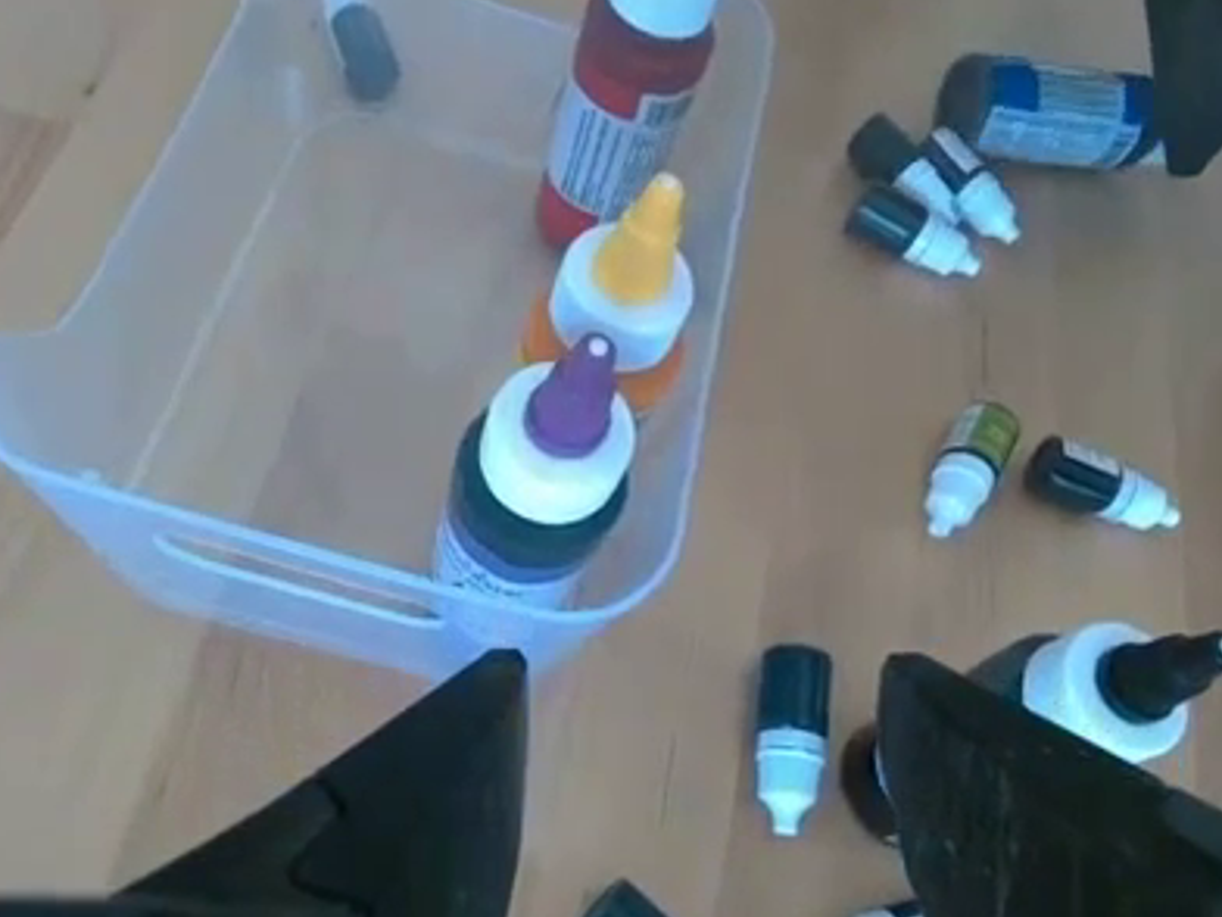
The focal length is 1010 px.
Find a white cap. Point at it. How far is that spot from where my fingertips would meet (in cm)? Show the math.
Where the fingertips would meet: at (698, 724), depth ~ 10.9 cm
White cap: at (787, 750), depth ~ 25.7 cm
Ahead = object depth - fingertip depth = 25.7 - 10.9 = 14.8 cm
Right of the fingertips ~ 3.7 cm
Down from the fingertips ~ 3.2 cm
Total distance = sqrt(ahead**2 + right**2 + down**2) = sqrt(14.8**2 + 3.7**2 + 3.2**2) = 15.6 cm
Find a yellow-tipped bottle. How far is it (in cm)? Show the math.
Position in the image: (621, 294)
Edge pixels: (566, 254), (691, 310)
Apparent size = sqrt((691 - 566)**2 + (310 - 254)**2) = 137 px
Actual size ~ 2.7 cm
Depth = focal length * actual size / apparent size = 1010 * 2.7 / 137 = 19.9 cm
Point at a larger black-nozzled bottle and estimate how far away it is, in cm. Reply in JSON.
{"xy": [1108, 678], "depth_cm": 19.0}
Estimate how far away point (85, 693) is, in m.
0.240
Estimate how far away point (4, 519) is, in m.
0.253
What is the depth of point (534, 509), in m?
0.187
